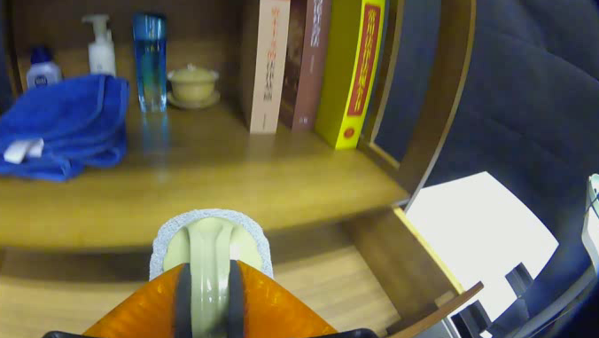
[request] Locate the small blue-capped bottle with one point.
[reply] [42, 69]
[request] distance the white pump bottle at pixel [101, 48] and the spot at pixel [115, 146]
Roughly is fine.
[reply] around 249 mm
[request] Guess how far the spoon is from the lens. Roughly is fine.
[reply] There isn't a spoon in this view.
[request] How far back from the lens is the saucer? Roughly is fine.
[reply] around 490 mm
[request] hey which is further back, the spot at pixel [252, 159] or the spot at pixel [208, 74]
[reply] the spot at pixel [208, 74]
